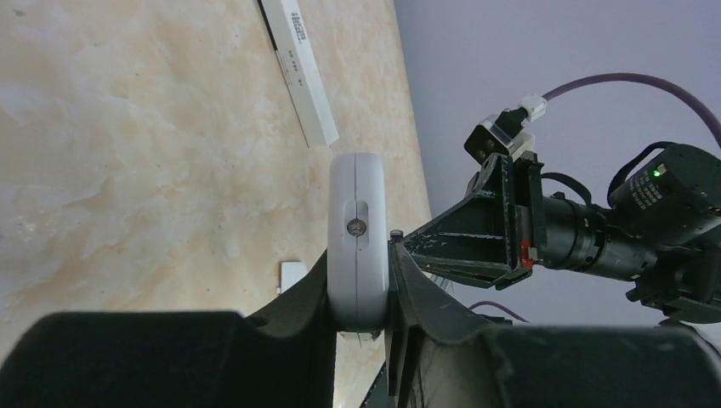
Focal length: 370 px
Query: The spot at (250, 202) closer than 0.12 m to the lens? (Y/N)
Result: N
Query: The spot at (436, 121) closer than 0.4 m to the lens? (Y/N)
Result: N
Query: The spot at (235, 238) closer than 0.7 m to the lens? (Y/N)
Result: Y
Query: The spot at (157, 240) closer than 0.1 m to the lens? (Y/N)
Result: N
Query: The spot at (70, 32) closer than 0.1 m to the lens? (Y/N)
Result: N
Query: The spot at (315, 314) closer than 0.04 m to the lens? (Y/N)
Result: N
